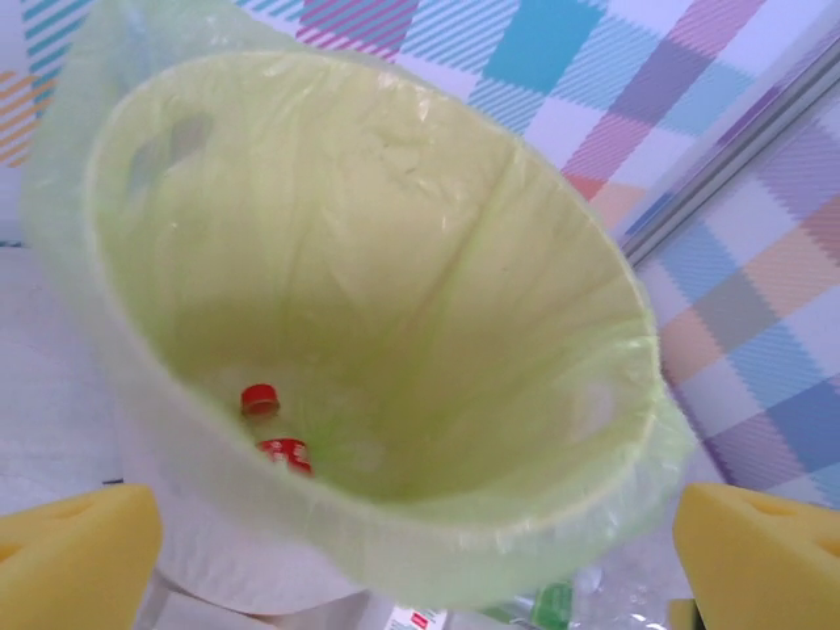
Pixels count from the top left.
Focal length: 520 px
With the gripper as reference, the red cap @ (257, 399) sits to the left.
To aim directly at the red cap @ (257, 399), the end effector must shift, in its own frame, down.
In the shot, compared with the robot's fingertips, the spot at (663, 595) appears lower.
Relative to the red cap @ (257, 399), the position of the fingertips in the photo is lower.
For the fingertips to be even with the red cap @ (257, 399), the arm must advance 24.8 centimetres.
